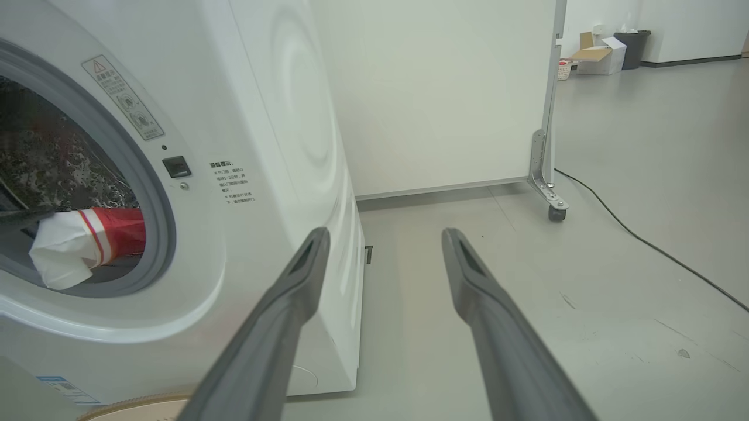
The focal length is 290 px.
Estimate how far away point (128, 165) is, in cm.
27.9
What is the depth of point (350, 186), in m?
0.731
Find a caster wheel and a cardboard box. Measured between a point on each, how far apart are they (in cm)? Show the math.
Caster wheel: at (557, 214), depth ≈ 79.7 cm
Cardboard box: at (599, 57), depth ≈ 240.5 cm
Difference in the image plane ≈ 209.7 cm
Depth difference = 240.5 - 79.7 = 160.8 cm
Distance = √(difference in the image plane² + depth difference²) = √(209.7² + 160.8²) = 264.3 cm
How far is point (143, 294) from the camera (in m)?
0.383
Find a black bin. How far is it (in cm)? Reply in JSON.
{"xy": [633, 40], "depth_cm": 239.4}
